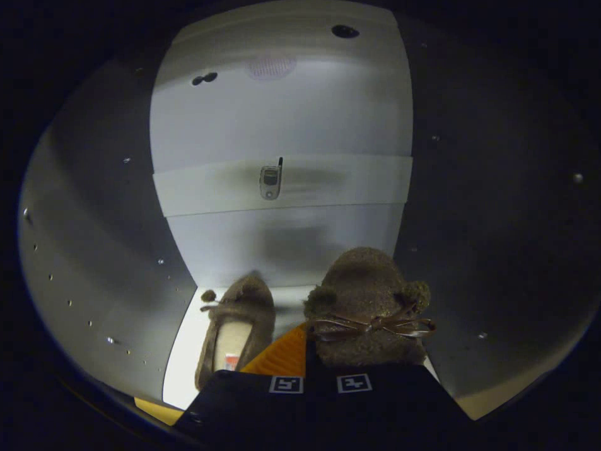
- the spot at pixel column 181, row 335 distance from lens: 8.6 inches
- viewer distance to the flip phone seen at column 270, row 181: 9.3 inches
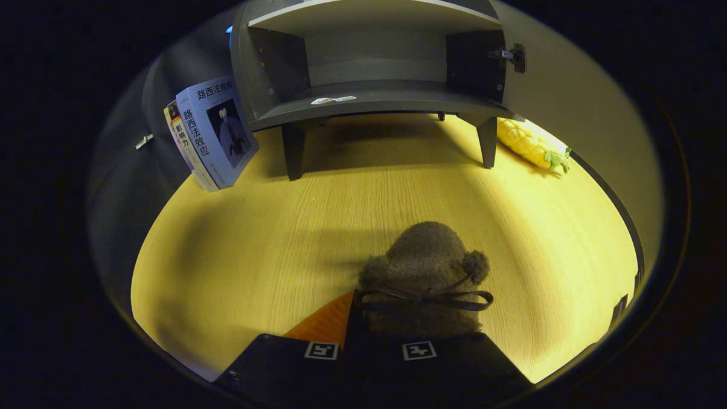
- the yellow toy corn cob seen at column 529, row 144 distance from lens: 10.4 inches
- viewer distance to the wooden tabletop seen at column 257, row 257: 7.8 inches
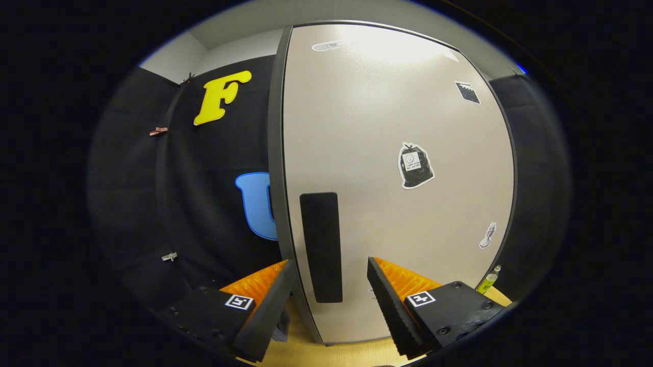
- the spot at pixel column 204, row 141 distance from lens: 20.1 inches
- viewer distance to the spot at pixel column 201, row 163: 20.4 inches
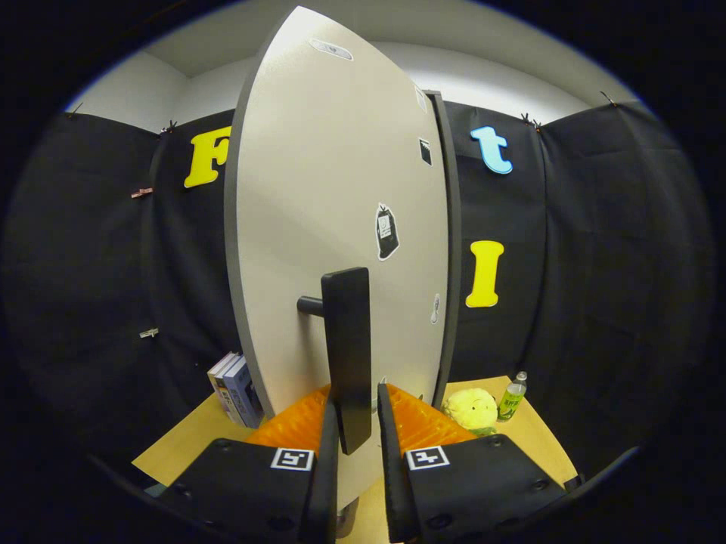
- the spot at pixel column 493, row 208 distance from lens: 32.4 inches
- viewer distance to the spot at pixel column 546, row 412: 28.1 inches
